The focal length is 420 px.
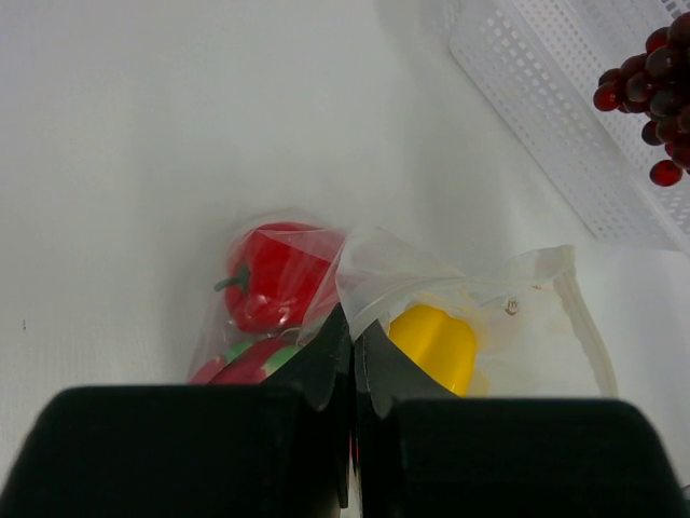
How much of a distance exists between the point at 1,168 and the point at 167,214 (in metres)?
0.10

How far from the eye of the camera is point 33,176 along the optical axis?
0.917ft

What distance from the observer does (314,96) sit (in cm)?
36.3

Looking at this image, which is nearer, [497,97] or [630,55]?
[497,97]

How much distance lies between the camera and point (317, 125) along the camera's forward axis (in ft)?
1.18

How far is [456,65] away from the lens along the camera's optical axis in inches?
16.74

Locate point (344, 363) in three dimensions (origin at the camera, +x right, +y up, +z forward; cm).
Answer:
(-0.1, -2.3, 9.4)

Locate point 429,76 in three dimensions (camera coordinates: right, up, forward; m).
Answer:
(0.078, 0.180, 0.411)

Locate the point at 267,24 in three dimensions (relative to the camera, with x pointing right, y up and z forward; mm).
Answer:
(-71, 201, 358)

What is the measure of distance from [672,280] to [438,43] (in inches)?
15.39

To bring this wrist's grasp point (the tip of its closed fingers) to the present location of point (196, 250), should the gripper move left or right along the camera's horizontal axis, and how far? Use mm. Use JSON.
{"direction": "left", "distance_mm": 115}

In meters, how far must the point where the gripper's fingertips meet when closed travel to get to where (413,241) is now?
0.24

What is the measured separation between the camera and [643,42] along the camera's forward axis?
0.48m

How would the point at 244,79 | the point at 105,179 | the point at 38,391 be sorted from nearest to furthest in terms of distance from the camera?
the point at 38,391 → the point at 105,179 → the point at 244,79

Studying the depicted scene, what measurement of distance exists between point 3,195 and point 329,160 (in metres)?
0.23

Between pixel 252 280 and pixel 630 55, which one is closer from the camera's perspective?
pixel 252 280

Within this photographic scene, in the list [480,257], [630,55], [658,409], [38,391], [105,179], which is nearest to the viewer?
[38,391]

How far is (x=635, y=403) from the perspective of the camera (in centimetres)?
44.9

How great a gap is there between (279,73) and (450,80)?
0.17 meters

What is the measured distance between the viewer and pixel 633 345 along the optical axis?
0.46 metres

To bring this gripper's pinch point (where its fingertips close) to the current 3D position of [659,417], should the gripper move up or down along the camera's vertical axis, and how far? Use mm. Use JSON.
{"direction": "down", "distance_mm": 154}

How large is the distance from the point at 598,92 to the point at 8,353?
44.2 centimetres

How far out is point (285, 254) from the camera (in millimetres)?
293

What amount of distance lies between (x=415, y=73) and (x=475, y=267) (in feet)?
0.64

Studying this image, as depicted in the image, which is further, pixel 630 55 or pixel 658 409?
pixel 630 55

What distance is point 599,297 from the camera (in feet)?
1.48

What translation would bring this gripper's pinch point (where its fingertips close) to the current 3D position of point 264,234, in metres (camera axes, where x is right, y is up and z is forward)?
(-0.062, 0.037, 0.152)
